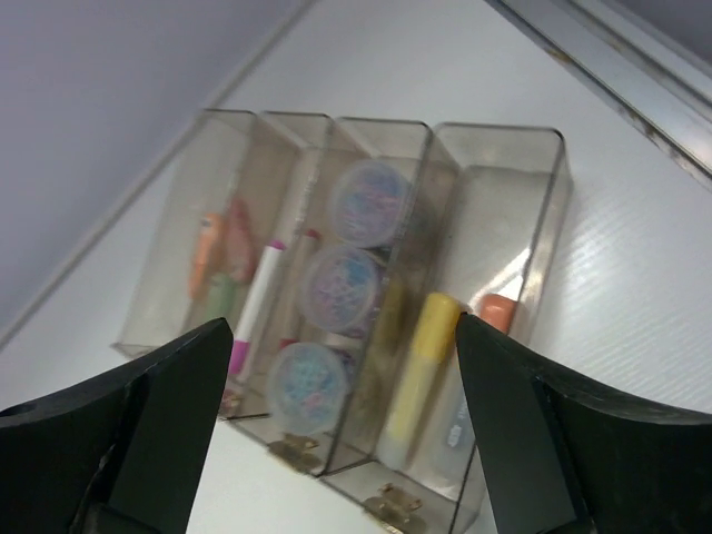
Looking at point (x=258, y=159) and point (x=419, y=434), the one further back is point (x=258, y=159).
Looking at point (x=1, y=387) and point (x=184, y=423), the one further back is point (x=1, y=387).
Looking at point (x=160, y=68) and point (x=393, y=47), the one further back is point (x=160, y=68).
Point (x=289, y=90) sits forty-four centimetres from the camera.
